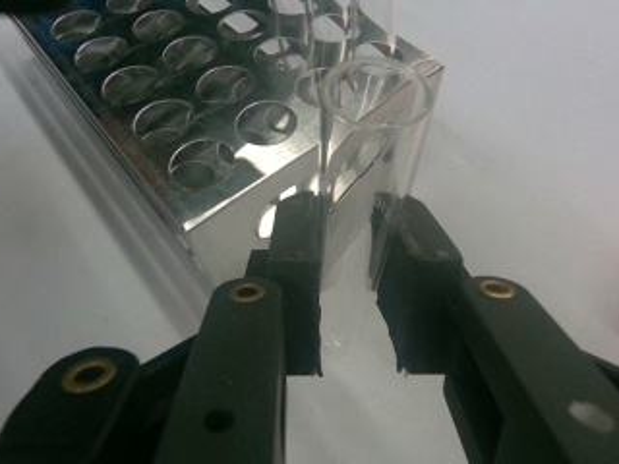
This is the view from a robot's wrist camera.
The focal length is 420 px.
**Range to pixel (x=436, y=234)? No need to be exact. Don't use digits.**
eight centimetres

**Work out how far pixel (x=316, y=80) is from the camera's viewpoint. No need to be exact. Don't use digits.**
thirteen centimetres

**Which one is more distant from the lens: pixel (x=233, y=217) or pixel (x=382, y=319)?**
pixel (x=382, y=319)

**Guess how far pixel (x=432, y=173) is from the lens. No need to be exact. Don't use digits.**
twenty-one centimetres

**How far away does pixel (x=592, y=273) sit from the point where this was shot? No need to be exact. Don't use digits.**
seventeen centimetres

